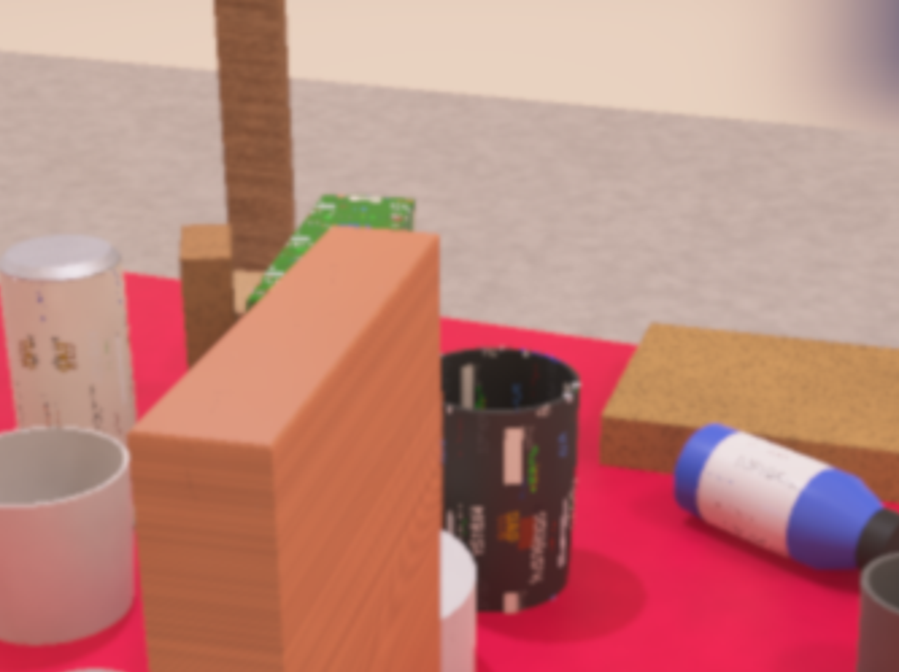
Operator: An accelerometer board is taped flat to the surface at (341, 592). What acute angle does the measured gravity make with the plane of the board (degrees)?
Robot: 0 degrees
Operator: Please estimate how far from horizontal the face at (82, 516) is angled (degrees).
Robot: 89 degrees
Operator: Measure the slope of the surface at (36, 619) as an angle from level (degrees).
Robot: 85 degrees
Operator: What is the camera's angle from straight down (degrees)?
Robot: 69 degrees
